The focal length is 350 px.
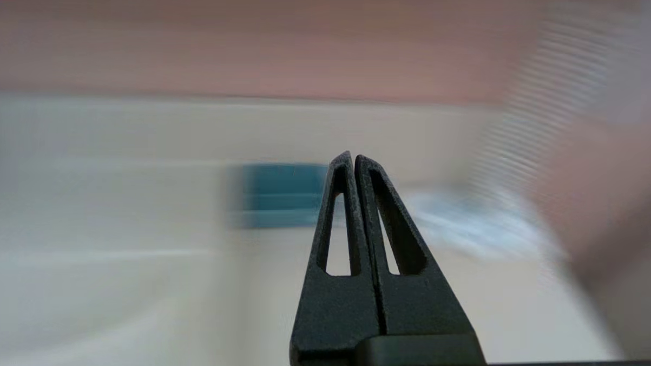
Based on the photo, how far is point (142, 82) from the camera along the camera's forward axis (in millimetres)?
330

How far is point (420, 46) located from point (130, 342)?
0.406m

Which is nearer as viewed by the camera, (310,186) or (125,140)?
(125,140)

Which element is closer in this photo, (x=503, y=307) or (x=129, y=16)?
(x=129, y=16)

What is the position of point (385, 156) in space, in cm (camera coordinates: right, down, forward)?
(7.3, -3.2, 42.4)

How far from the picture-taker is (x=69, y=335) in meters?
0.339

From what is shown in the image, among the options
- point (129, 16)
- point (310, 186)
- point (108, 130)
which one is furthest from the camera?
point (310, 186)

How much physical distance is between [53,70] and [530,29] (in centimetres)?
45.8

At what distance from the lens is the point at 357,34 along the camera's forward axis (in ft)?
1.085

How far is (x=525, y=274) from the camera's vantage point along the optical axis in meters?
0.413

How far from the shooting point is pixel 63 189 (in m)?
0.347

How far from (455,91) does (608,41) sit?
16.7cm

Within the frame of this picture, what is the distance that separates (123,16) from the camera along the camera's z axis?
0.953 feet

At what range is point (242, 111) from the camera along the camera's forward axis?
0.353m

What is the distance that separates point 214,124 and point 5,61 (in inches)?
6.95

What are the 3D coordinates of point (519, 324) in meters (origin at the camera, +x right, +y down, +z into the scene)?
(0.210, 0.152, 0.371)

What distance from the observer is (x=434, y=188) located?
0.471 m

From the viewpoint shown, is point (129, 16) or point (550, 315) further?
point (550, 315)

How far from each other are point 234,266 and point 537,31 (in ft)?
1.333

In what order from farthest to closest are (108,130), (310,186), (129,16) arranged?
(310,186) → (108,130) → (129,16)

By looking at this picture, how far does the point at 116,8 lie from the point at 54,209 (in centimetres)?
19.2

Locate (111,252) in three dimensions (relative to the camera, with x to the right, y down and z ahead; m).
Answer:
(-0.189, 0.061, 0.309)

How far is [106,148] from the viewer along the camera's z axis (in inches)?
14.17
